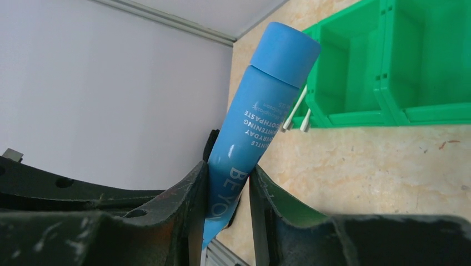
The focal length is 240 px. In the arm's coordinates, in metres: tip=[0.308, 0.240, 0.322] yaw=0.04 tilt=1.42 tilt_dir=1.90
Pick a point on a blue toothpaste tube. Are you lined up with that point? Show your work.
Blue toothpaste tube: pixel (261, 105)
Spot straight below the gripper: (451, 196)
Offset right in the picture ≈ 0.050 m, ignoring height (the point only appears left of the landing spot because of the viewpoint)
Offset up in the picture ≈ 0.018 m
Picture right, in the arm's axes = (cos(yaw), sin(yaw)) = (cos(0.04), sin(0.04)) = (0.999, 0.040)
Picture up, in the arm's axes = (-sin(yaw), cos(yaw)) = (-0.040, 0.999)
Move = offset right · picture right + offset up · picture up = 0.050 · (0.999, 0.040) + 0.018 · (-0.040, 0.999) = (0.049, 0.020) m
New position = tip + move = (0.308, 0.240) + (0.049, 0.020) = (0.357, 0.260) m
Distance to move = √(0.049² + 0.020²) = 0.053 m
Lined up (within 0.02 m)? 0.053 ≥ 0.02, so no
